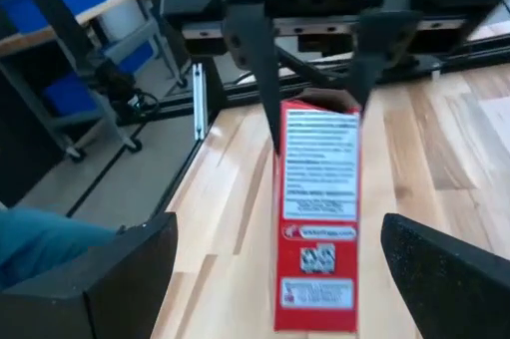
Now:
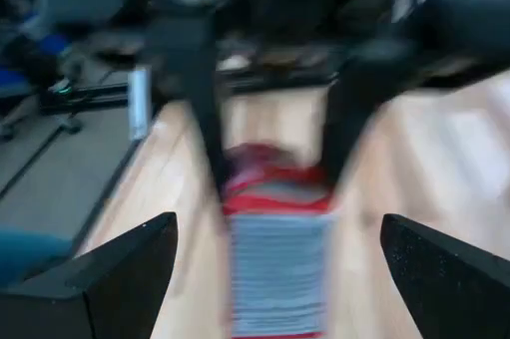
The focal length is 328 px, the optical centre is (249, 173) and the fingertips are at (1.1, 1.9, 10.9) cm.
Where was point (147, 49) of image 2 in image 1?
[222, 30]
